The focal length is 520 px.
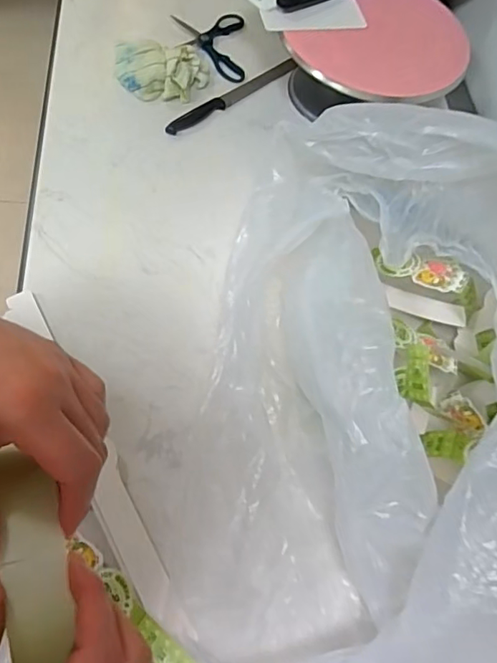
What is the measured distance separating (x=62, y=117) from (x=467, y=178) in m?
0.579

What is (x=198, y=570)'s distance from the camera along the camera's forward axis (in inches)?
22.45

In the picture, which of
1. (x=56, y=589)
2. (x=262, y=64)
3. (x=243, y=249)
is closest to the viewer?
(x=56, y=589)

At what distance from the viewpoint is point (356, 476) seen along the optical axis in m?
0.583

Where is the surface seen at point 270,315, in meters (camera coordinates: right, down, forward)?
(0.017, -0.031, 0.724)

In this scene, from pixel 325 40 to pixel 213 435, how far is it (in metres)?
0.627

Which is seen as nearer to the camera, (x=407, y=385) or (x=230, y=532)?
(x=230, y=532)

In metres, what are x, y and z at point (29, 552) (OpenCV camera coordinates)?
(-0.113, 0.109, 0.257)

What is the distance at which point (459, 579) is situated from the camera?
20.28 inches

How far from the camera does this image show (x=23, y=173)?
167.4 centimetres

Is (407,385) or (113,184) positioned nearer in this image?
(407,385)

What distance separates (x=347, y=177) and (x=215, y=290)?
0.227 meters

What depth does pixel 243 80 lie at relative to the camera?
0.905 m

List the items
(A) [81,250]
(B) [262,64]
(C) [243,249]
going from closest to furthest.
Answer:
(C) [243,249], (A) [81,250], (B) [262,64]

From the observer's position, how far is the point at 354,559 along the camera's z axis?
2.023 feet

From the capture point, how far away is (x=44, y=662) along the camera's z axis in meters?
0.255

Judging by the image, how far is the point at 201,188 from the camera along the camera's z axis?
786 millimetres

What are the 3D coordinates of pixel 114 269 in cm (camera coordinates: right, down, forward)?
(-19.7, -9.4, 70.9)

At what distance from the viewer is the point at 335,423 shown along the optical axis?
585 millimetres

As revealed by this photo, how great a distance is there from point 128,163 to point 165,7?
1.256ft

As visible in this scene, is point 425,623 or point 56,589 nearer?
point 56,589

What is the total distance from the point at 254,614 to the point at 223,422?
211 mm

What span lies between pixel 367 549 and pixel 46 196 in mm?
593
